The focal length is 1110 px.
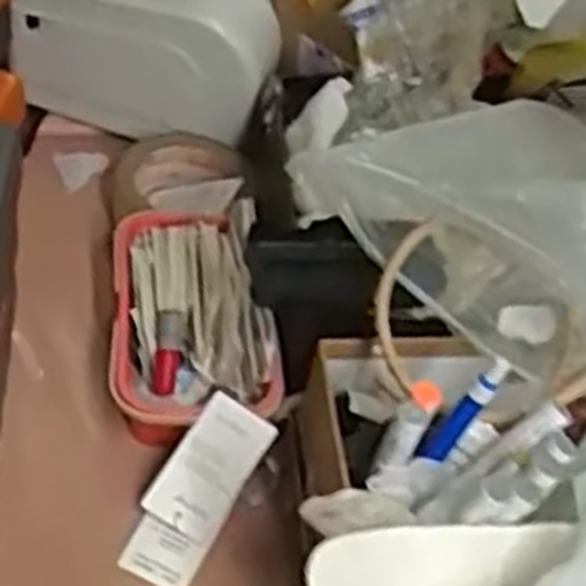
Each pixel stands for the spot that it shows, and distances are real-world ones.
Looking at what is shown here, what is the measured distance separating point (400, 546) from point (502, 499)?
0.052 m

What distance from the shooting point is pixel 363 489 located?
1.782ft

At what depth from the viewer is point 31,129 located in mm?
859

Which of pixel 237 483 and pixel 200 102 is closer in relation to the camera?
pixel 237 483

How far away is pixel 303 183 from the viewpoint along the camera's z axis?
2.021 feet

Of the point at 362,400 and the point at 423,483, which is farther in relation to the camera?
the point at 362,400

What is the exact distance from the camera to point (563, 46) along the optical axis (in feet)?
2.345

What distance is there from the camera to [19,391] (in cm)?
71.1

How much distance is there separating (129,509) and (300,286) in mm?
167

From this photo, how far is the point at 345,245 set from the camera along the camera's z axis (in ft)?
2.079

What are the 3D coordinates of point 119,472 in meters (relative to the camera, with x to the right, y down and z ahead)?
(-0.105, 0.108, 0.656)

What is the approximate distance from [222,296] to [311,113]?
0.406 ft

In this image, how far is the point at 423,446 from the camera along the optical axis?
562 millimetres

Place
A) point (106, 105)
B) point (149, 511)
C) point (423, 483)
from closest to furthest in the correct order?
point (423, 483), point (149, 511), point (106, 105)

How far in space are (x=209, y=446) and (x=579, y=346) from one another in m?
0.210

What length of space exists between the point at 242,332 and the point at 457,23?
262mm

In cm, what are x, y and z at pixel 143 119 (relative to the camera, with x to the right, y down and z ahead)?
(-11.6, -13.4, 85.1)

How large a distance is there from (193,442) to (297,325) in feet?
0.298

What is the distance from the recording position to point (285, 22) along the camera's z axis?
796 millimetres

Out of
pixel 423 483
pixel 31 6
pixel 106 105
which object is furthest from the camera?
pixel 106 105

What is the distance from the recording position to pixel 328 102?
26.61 inches

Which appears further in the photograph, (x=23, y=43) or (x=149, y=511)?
(x=23, y=43)

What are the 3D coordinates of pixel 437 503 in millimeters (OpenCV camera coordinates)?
(72, 106, 560)
